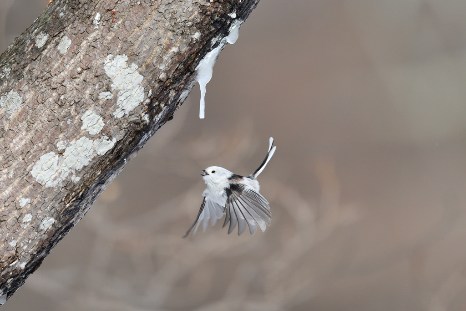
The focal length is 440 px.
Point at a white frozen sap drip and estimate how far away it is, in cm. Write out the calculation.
Position in the image: (211, 61)
Edges: (199, 117), (235, 20)
Size in the image = √((235 − 199)² + (117 − 20)²) = 103 px
Real size ≈ 10.2 cm
Depth = focal length × real size / size in the image = 440 × 10.2 / 103 = 43.6 cm
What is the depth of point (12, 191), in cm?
38.8
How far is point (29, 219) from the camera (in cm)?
39.1
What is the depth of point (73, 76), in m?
0.387
